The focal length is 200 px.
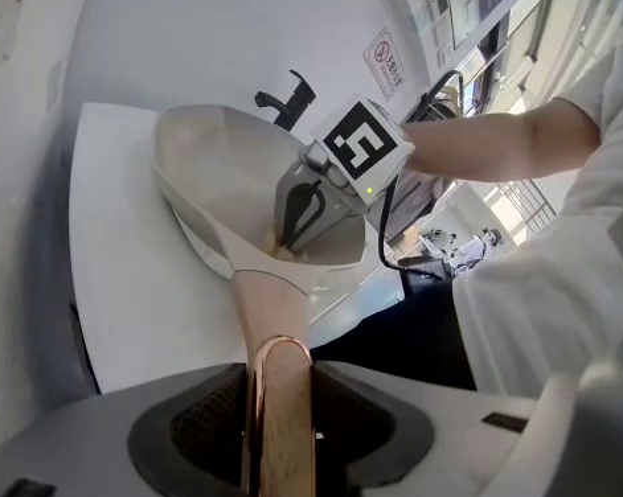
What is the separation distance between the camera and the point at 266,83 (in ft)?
1.227

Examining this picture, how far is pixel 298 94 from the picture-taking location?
36.1cm

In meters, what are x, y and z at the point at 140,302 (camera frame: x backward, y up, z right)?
(-0.109, -0.038, -0.122)

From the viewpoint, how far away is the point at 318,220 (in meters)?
0.249

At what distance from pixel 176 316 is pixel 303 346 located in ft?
0.336

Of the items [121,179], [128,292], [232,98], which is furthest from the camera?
[232,98]

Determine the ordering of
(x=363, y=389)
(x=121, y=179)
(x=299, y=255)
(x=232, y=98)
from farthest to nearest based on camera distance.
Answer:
(x=232, y=98), (x=299, y=255), (x=121, y=179), (x=363, y=389)

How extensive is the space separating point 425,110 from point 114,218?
112.6 cm

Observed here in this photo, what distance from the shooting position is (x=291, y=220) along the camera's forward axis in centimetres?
26.1

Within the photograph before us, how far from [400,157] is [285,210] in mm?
150

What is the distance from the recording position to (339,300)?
0.873 ft

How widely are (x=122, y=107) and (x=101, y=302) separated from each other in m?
0.338

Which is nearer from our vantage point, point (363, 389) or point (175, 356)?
point (363, 389)

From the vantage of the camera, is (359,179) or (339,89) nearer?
(359,179)

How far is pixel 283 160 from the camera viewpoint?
0.348m

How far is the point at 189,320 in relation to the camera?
0.130m

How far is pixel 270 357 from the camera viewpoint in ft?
0.275

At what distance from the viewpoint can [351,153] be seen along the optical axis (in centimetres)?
18.0

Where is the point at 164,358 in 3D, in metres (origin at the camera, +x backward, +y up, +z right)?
(-0.100, -0.074, -0.097)

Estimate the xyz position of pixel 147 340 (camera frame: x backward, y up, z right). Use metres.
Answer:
(-0.098, -0.062, -0.109)

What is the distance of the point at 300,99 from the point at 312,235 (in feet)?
1.030

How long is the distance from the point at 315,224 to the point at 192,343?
0.189 metres

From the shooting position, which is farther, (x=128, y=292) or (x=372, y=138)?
(x=372, y=138)
